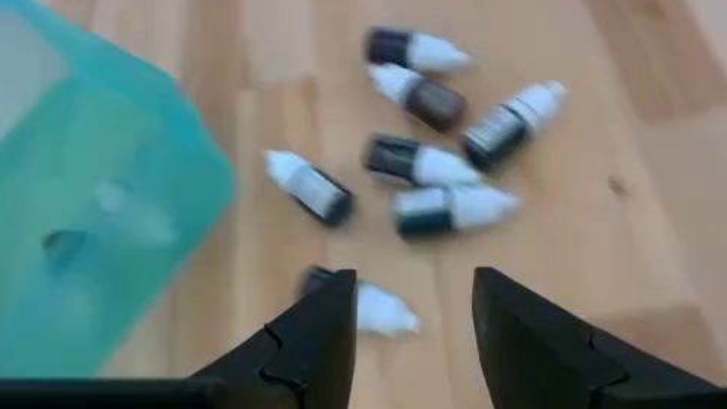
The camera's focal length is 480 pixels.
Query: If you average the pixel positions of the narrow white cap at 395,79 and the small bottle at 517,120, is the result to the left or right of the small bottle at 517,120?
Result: Left
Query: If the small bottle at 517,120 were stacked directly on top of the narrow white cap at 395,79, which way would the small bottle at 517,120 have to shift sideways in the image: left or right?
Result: Left
